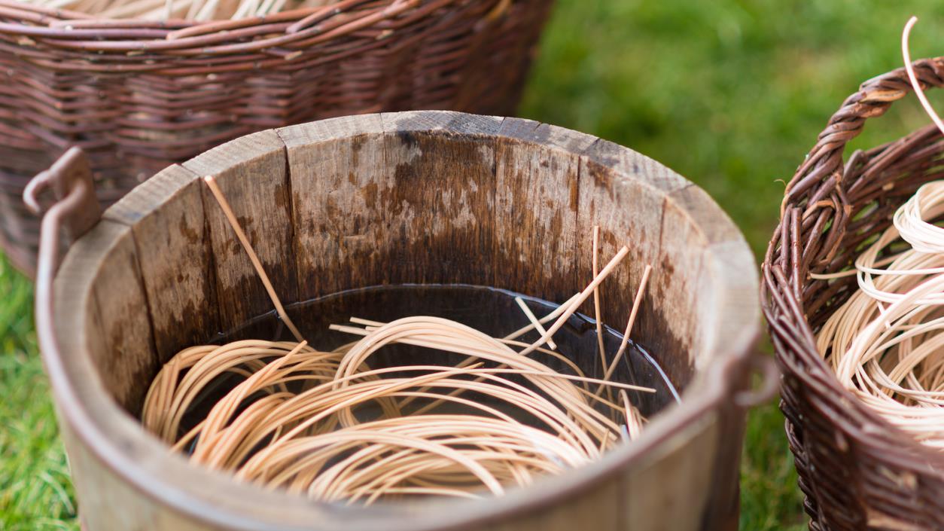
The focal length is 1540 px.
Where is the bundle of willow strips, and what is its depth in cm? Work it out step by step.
Position in the image: (394, 404)
Edges: (141, 416), (651, 389)
Span in the image = √((651 - 141)² + (416 - 389)²) = 511 px
Physical span ≈ 24.9 cm
Distance = focal length × physical span / span in the image = 1540 × 24.9 / 511 = 75.0 cm
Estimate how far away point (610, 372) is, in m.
0.781
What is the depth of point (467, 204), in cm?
81.3
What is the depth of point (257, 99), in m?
0.938
